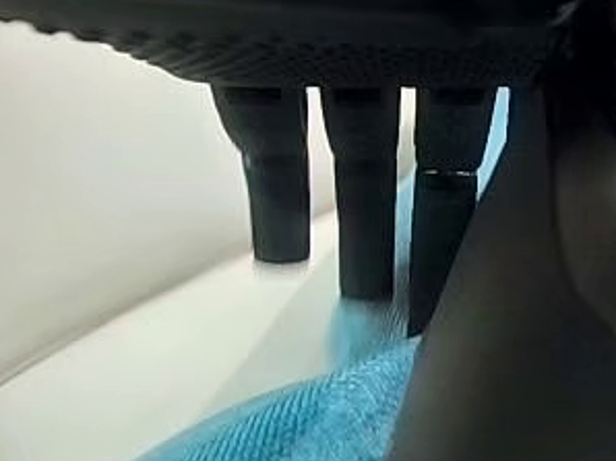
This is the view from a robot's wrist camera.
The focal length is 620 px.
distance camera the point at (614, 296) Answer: 5.9cm
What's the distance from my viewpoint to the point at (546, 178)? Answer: 6.3cm
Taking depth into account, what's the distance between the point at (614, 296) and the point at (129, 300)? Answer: 34.1cm
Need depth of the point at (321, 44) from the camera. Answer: 7.3cm
